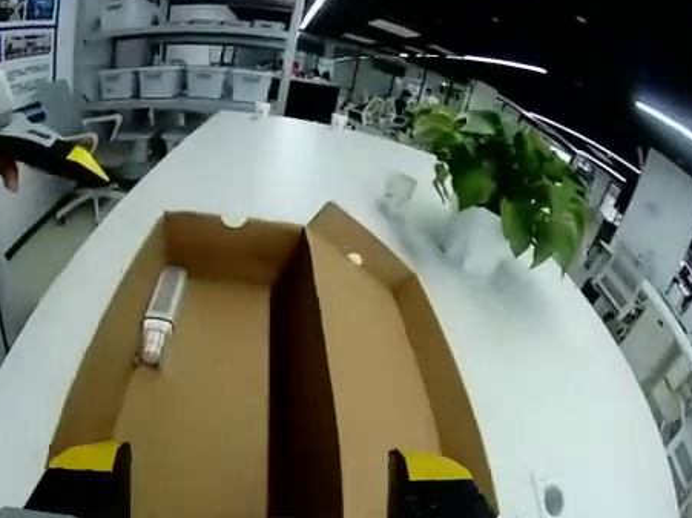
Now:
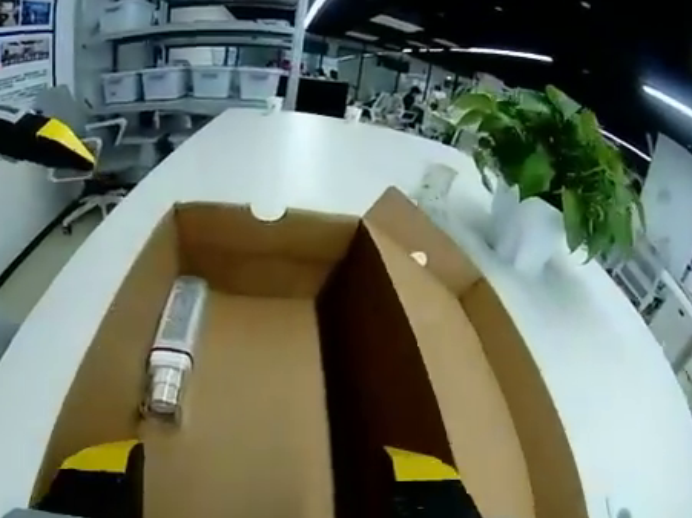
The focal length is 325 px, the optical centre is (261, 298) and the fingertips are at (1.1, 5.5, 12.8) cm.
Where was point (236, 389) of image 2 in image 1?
[204, 349]
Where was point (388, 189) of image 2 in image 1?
[327, 204]
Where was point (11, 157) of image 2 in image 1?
[41, 169]
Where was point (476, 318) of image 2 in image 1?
[404, 308]
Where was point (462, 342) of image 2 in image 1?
[381, 325]
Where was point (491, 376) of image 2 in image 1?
[411, 355]
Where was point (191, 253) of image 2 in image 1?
[175, 249]
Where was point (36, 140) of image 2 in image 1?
[64, 161]
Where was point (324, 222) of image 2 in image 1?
[276, 229]
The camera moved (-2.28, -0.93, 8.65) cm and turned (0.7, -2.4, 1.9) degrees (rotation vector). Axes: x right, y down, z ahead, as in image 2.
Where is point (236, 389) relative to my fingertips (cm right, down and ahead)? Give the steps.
Same point in image 1: (204, 349)
Lens distortion: small
Corrected for the turn = (204, 349) rotated by (-0.7, 2.4, -1.9) degrees = (220, 354)
Parallax in y = 354 − 389 = -35 px
Pixels from centre = 354 − 298 = 56 px
Depth = (focal length × move down − pixels from centre × move ahead) ÷ parallax = (325 × (-0.93) − 56 × 8.65) ÷ (-35) = (-302.25 − 484.4) ÷ (-35) = -786.65 ÷ (-35) = 22.5 cm
Right of the camera ≈ -1.7 cm
Down from the camera ≈ 6.5 cm
Offset = (right, down, depth) − fingertips = (-1.7, 6.5, 22.5) − (1.1, 5.5, 12.8) = (-2.8, 1.0, 9.7) cm
Between the fingers? no
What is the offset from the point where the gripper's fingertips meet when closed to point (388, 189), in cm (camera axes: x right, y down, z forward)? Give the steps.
Same point in image 1: (327, 204)
Lens distortion: too large to triangulate
Depth by eye ≈ 24.0 cm
Right of the camera ≈ 10.4 cm
Down from the camera ≈ -9.0 cm
Offset = (right, down, depth) − fingertips = (10.4, -9.0, 24.0) − (1.1, 5.5, 12.8) = (9.3, -14.5, 11.2) cm
Between the fingers? no
